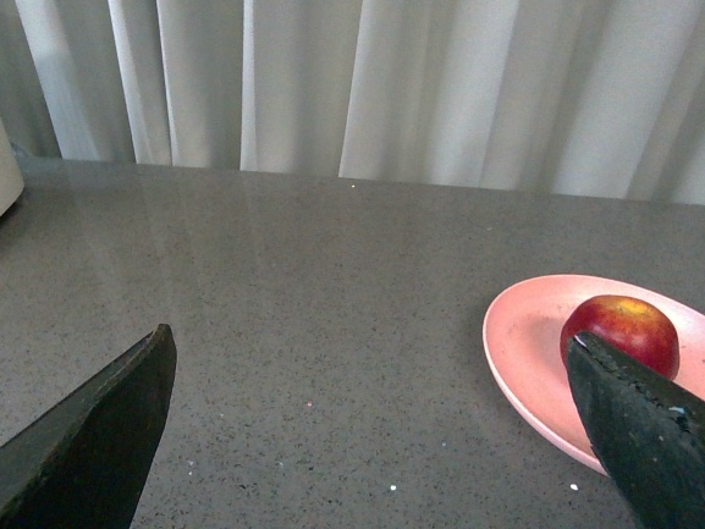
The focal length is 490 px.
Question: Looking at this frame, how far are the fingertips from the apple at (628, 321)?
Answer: 34.1 centimetres.

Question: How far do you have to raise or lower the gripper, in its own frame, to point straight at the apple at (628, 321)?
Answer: 16.1 centimetres down.

